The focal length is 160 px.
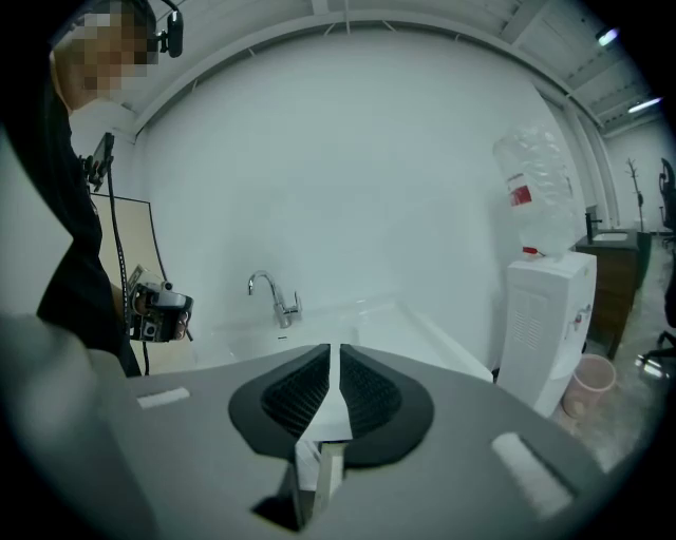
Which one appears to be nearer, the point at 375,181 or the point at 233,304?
the point at 375,181

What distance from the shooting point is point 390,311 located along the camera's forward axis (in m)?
0.627

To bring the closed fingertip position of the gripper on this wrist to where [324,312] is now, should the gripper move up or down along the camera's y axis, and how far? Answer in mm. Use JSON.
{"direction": "down", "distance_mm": 150}

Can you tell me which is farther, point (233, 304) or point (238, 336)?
point (233, 304)

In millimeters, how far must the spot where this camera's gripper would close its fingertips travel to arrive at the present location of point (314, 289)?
592

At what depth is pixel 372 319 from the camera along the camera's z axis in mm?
611

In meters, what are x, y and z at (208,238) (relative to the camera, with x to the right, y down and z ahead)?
(-0.669, -0.152, 0.725)

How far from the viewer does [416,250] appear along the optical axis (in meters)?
0.633

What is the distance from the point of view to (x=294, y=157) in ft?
2.124

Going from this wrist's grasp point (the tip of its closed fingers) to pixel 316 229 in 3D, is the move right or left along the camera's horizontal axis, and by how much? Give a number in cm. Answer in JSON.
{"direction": "left", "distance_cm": 6.6}

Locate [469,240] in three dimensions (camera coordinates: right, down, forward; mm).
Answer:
(627, -121, 601)

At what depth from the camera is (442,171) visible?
23.09 inches

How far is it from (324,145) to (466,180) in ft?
2.265

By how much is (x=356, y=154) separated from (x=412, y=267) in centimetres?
55.5

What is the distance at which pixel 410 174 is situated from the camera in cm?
60.5

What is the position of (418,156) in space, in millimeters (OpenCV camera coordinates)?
(389, -504, 591)

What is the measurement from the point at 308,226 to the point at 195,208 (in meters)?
0.702

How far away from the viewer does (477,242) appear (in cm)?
59.7

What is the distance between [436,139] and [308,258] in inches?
33.39

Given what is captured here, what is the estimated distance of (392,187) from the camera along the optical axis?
62.0 centimetres

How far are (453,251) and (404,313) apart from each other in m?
0.366

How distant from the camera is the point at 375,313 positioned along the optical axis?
0.645 metres

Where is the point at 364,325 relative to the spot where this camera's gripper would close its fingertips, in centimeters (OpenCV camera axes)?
(12.6, 16.8, 47.1)

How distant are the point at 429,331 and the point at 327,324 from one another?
1.280ft
